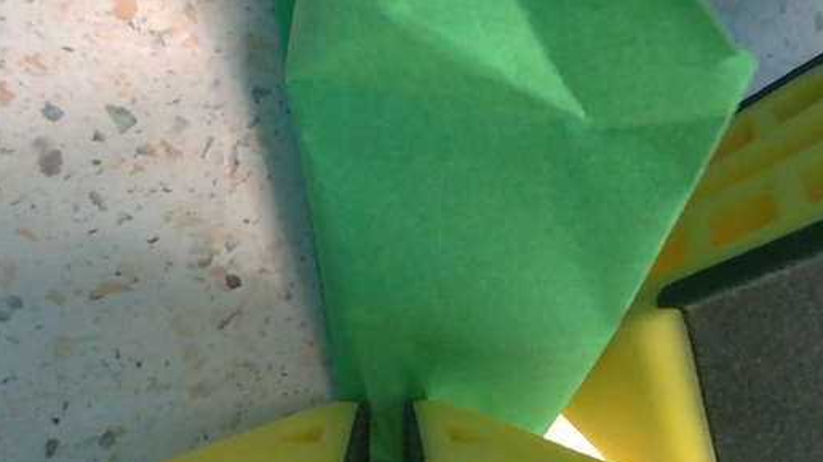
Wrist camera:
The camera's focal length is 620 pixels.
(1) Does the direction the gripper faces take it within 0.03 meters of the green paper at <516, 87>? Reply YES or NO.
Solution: NO
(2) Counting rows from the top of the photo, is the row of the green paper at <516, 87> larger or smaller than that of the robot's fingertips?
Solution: smaller
